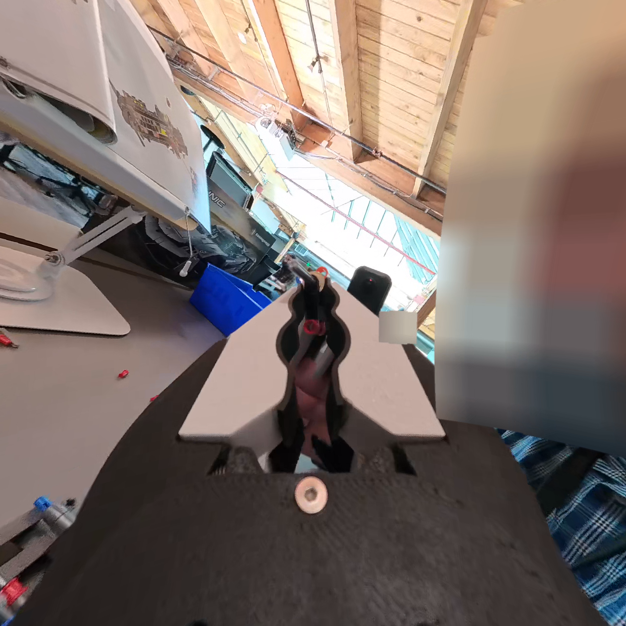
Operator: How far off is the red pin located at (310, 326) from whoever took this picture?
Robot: The camera depth at the red pin located at (310, 326) is 0.140m.
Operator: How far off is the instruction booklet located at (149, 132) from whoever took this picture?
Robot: The camera depth at the instruction booklet located at (149, 132) is 0.312m.
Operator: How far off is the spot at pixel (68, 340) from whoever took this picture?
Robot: The camera depth at the spot at pixel (68, 340) is 0.270m.
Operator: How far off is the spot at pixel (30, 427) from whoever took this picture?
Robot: The camera depth at the spot at pixel (30, 427) is 0.179m.
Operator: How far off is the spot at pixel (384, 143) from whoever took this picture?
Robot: The camera depth at the spot at pixel (384, 143) is 4.040m.
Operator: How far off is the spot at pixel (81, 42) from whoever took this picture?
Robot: The camera depth at the spot at pixel (81, 42) is 0.200m.
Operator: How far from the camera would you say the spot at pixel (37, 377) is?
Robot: Seen from the camera, the spot at pixel (37, 377) lies at a depth of 0.213m.
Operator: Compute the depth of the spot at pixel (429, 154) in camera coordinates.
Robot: The image puts the spot at pixel (429, 154) at a depth of 3.289m.
